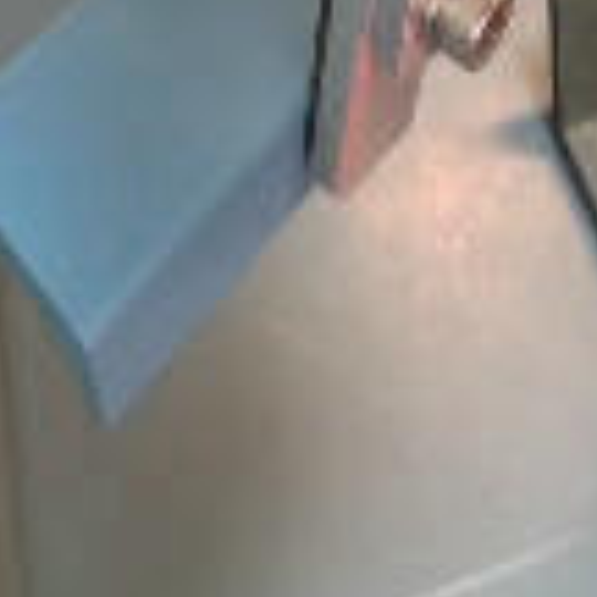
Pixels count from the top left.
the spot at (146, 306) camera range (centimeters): 13.2
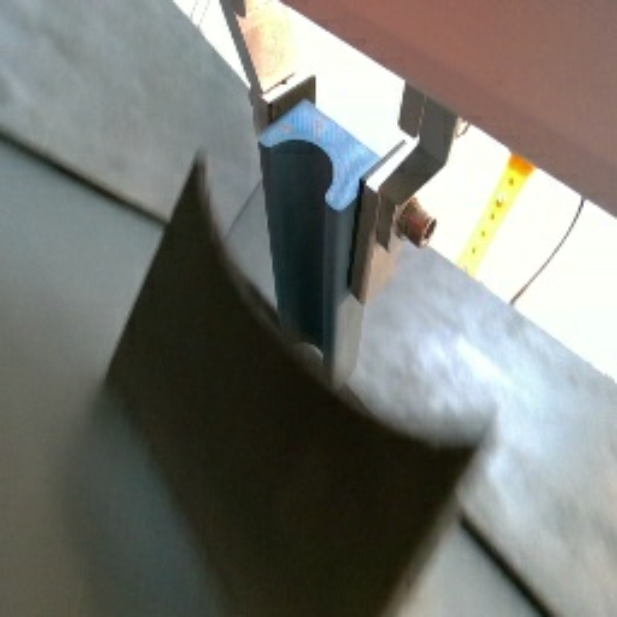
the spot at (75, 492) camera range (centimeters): 10.4
